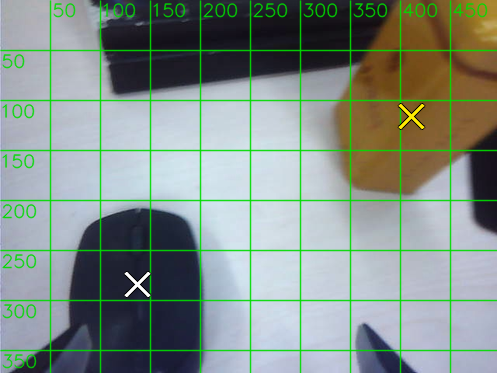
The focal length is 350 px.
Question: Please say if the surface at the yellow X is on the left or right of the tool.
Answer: With respect to the fingers, the surface at the yellow X is located on the right.

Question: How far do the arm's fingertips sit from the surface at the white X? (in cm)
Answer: Straight-line range from the fingertips to the surface at the white X: 8 centimetres.

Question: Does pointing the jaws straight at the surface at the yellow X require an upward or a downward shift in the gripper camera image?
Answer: From the wrist cam's viewpoint, getting the tool on the surface at the yellow X means going up.

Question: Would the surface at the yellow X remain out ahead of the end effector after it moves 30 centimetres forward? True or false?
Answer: false

